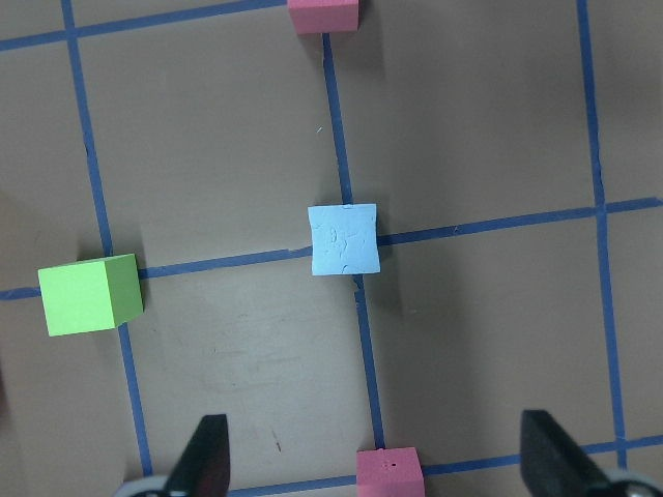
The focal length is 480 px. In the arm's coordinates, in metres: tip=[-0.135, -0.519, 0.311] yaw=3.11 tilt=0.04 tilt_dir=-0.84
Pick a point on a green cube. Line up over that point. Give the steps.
Green cube: pixel (88, 295)
Going straight down, the gripper lands at: (355, 283)
Offset right in the image ≈ -0.240 m
Offset up in the image ≈ -0.003 m
Image right, in the arm's axes = (cos(yaw), sin(yaw)) = (cos(3.11), sin(3.11)) = (-1.000, 0.032)
Image up, in the arm's axes = (-sin(yaw), cos(yaw)) = (-0.032, -1.000)
Move = offset right × image right + offset up × image up = -0.240 × (-1.000, 0.032) + (-0.003) × (-0.032, -1.000) = (0.240, -0.005) m
Target = tip + move = (-0.135, -0.519) + (0.240, -0.005) = (0.105, -0.524) m
Distance to move = √(0.240² + (-0.005)²) = 0.240 m
Lined up already (within 0.02 m)? 0.240 ≥ 0.02, so no
